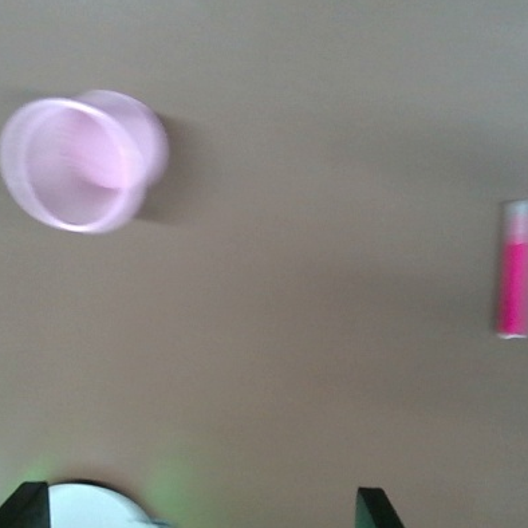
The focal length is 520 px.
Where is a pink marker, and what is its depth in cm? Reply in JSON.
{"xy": [521, 212], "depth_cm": 43.7}
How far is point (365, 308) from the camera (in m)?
0.496
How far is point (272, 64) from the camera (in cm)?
40.0
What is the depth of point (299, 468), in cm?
60.1
